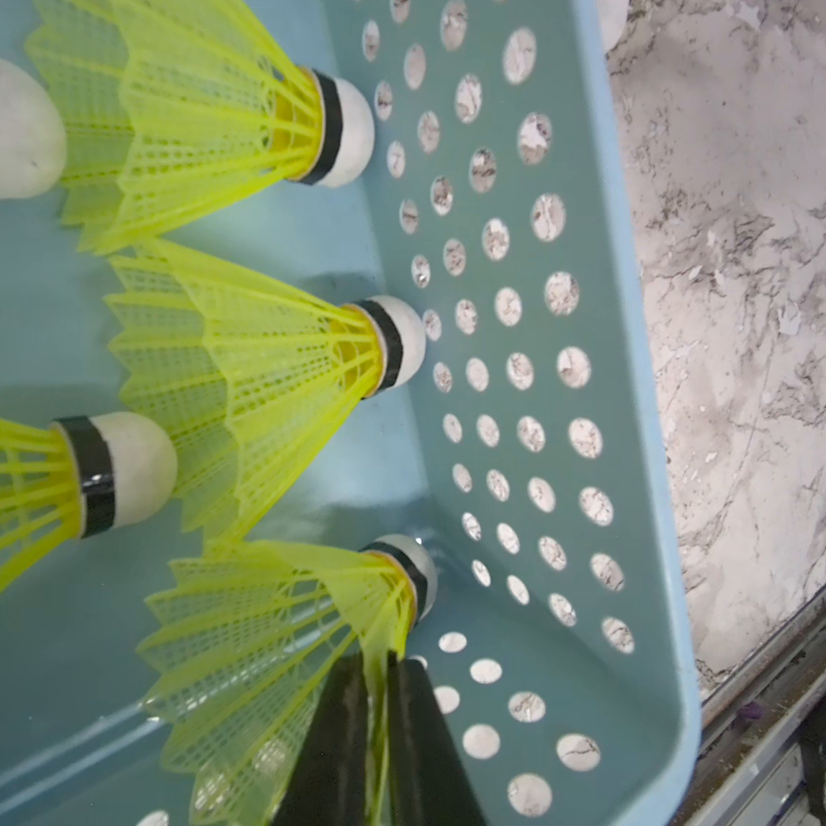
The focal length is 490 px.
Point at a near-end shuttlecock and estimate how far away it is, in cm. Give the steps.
Location: (253, 365)
Edge pixels: (208, 543), (274, 280)
Size in the image = √((274 − 208)² + (543 − 280)²) = 271 px
Physical size ≈ 6.7 cm
Distance from the camera = focal length × physical size ÷ size in the image = 490 × 6.7 ÷ 271 = 12.1 cm
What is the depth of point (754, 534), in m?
0.261
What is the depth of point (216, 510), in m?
0.129
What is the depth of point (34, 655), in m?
0.116
